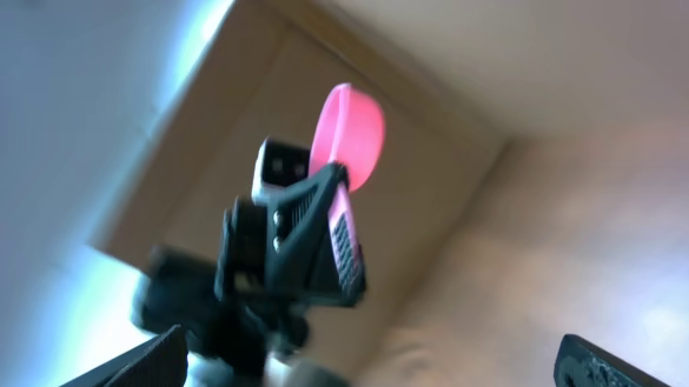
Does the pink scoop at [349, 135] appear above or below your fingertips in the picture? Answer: above
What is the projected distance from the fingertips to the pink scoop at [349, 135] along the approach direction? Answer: 6.0 in
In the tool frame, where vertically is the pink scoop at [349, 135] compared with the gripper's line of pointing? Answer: 0.7 in up
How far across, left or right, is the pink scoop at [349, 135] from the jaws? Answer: 0.6 in left
